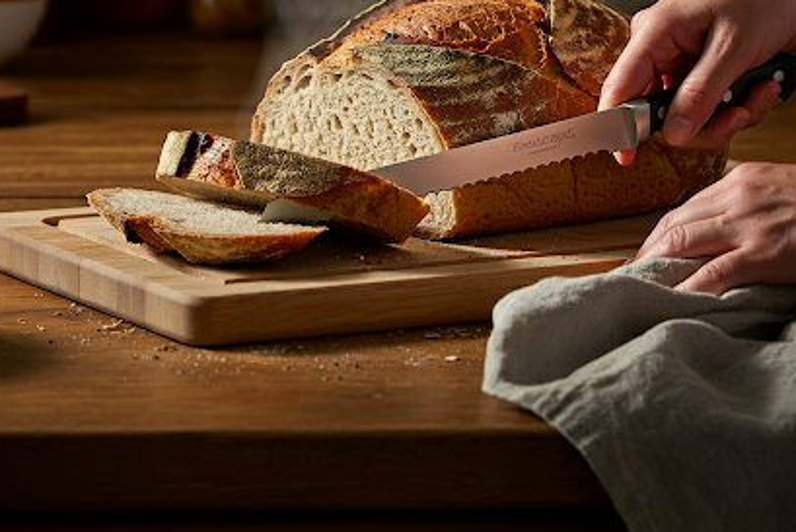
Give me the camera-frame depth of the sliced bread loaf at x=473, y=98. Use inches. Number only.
52.4
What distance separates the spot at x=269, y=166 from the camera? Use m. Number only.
1.265
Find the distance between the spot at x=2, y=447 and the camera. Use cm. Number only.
110.7
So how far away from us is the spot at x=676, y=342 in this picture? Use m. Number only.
1.150
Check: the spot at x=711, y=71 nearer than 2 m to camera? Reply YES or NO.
YES
